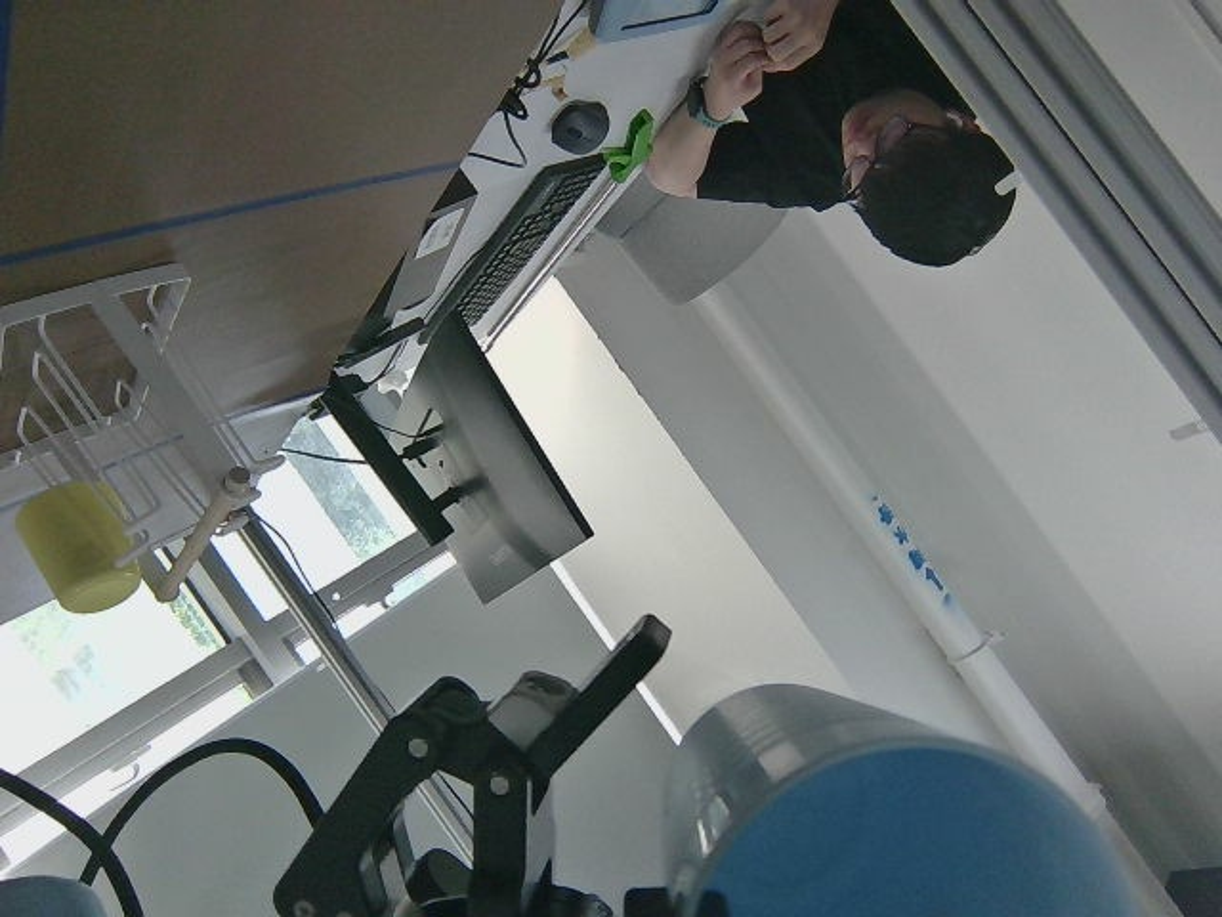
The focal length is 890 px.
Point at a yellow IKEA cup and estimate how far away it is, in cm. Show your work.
Location: (69, 526)
Endpoints: (54, 487), (112, 605)
Apparent span = sqrt((112 - 54)^2 + (605 - 487)^2) = 131 px
Real span: about 9.9 cm
Distance from the camera = focal length * real span / apparent span = 890 * 9.9 / 131 = 67.3 cm
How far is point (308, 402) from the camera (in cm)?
111.0
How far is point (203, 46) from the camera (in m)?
0.479
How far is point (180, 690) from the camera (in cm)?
244.6
